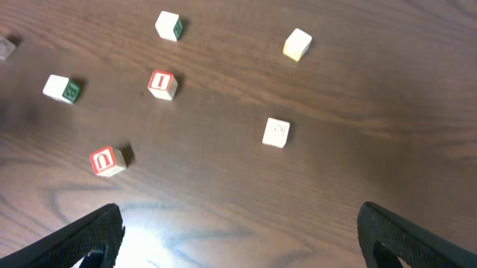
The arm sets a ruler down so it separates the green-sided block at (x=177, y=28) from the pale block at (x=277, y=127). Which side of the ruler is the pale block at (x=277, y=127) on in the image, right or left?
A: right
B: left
A
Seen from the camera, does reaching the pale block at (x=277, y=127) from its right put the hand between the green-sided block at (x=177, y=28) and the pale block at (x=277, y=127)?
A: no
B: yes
A
